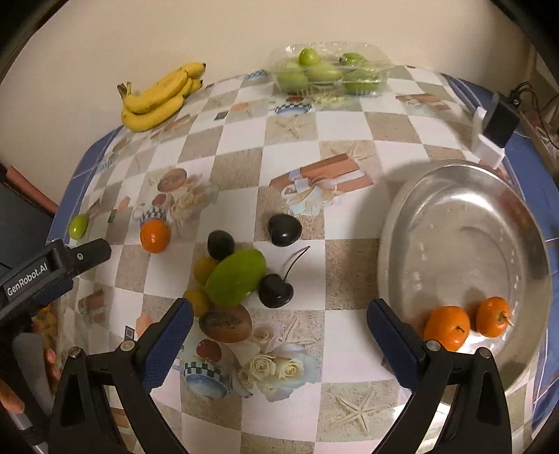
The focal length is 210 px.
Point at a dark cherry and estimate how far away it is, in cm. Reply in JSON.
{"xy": [284, 227], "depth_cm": 17.7}
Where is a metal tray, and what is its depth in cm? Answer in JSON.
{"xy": [461, 240], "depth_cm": 15.4}
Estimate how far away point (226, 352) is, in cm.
16.8
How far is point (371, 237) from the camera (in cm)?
17.9
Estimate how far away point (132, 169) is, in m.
0.309
